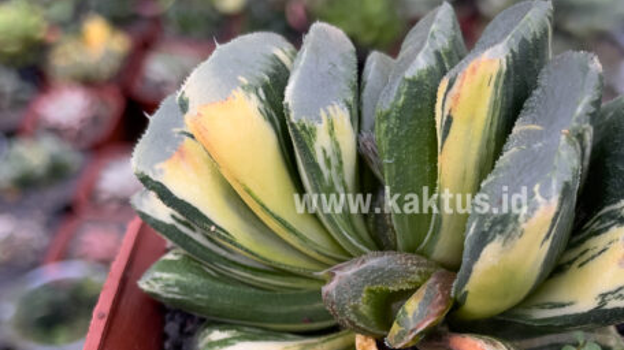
Looking through the camera, the yellow variegated leaf located at x=482, y=116 is about 13.5 cm away.
Looking through the camera, the thick fleshy leaf located at x=531, y=190 is about 12.9 cm away.
Measured point to point, the thick fleshy leaf located at x=531, y=190 and the yellow variegated leaf located at x=482, y=116 are 1.1 cm apart.
